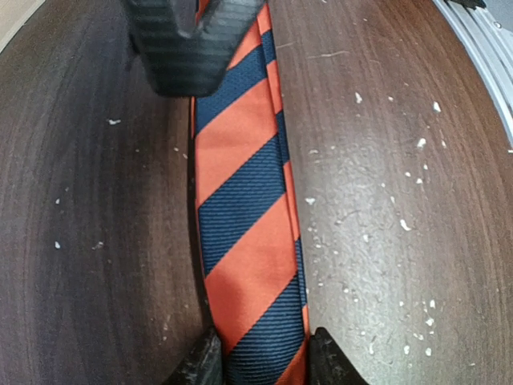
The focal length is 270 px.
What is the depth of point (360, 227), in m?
0.111
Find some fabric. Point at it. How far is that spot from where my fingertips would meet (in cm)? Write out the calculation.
Where the fingertips would meet: pixel (266, 340), depth ≈ 9.3 cm
Fabric: pixel (252, 257), depth ≈ 9.4 cm
Ahead = object depth − fingertip depth = 9.4 − 9.3 = 0.1 cm
Right of the fingertips ≈ -0.5 cm
Down from the fingertips ≈ -3.3 cm
Distance = √(ahead² + right² + down²) = √(0.1² + (-0.5)² + (-3.3)²) = 3.3 cm
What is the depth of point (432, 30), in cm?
15.4
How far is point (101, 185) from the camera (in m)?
0.110
